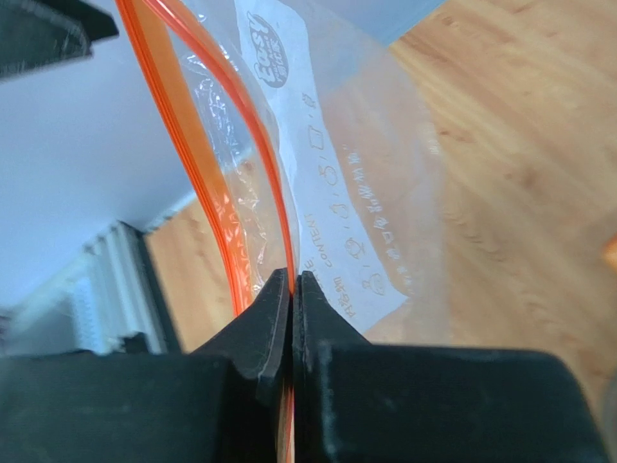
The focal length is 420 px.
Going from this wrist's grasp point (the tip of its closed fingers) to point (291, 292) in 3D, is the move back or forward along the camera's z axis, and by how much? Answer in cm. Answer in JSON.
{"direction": "back", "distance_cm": 2.8}

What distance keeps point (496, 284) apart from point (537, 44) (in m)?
0.308

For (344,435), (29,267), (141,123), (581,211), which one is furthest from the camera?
(29,267)

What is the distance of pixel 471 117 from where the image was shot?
0.513 metres

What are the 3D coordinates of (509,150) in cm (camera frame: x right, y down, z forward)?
(22.8, -9.3, 47.8)

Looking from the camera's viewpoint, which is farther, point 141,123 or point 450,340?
point 141,123

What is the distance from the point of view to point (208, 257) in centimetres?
59.7

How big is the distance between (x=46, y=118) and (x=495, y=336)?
0.592 m

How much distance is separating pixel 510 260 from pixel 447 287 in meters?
0.068

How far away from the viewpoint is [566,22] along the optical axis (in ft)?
1.674

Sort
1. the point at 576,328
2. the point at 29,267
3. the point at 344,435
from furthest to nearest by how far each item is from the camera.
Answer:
the point at 29,267 > the point at 576,328 > the point at 344,435

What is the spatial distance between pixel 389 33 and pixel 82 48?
22.51 inches

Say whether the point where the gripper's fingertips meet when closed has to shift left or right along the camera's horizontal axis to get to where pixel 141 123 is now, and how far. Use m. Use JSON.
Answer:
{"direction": "left", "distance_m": 0.236}

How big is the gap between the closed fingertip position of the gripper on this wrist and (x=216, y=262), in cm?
45.7

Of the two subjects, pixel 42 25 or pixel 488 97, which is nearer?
pixel 42 25

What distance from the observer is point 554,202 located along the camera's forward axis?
43.9cm

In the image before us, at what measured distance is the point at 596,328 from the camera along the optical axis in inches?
15.14

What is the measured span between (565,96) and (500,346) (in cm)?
29.1

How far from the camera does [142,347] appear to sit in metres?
0.574

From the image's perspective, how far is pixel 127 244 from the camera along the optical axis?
2.212ft

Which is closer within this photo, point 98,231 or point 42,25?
point 42,25

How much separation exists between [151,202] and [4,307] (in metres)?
0.337

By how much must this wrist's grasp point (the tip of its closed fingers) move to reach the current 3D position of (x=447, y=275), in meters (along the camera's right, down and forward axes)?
(0.157, 0.031, 0.305)

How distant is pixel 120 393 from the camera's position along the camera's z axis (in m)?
0.032

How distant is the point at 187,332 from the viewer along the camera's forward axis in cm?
56.2

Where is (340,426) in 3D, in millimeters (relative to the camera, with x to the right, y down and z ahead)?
(2, 15, 31)

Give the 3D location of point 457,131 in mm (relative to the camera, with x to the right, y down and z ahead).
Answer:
(182, -122, 514)
